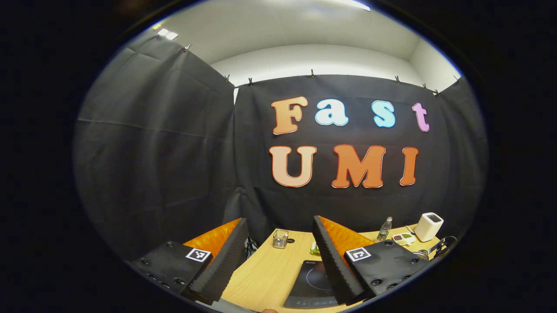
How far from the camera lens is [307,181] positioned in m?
0.834

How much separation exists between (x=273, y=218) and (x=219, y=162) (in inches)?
23.33

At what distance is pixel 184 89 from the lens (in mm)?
553

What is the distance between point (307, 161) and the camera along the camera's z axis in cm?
83.9

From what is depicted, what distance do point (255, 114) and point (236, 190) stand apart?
67.4cm

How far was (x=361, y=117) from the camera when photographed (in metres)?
0.726

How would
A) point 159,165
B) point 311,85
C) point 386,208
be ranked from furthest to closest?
point 311,85 > point 386,208 > point 159,165

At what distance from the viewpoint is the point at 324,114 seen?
81.9 cm

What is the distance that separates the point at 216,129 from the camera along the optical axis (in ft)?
2.769

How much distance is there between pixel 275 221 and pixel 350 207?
543 mm

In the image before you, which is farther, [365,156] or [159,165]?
[365,156]

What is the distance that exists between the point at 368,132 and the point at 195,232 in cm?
121.6

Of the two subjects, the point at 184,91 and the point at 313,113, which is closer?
the point at 184,91

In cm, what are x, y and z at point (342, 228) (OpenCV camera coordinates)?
(6.3, 7.9, 10.9)

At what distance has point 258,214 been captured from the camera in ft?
3.282

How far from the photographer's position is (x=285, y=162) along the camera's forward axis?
0.893m

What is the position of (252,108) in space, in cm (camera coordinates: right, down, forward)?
(-19.5, -43.0, 100.0)

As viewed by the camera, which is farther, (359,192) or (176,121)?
(359,192)

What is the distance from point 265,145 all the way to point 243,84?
2.330ft

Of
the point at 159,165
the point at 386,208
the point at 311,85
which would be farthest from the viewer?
the point at 311,85

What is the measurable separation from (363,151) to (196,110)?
3.322 feet

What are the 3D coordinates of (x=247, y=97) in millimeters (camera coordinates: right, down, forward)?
(-244, -557, 1015)

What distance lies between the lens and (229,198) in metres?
0.935
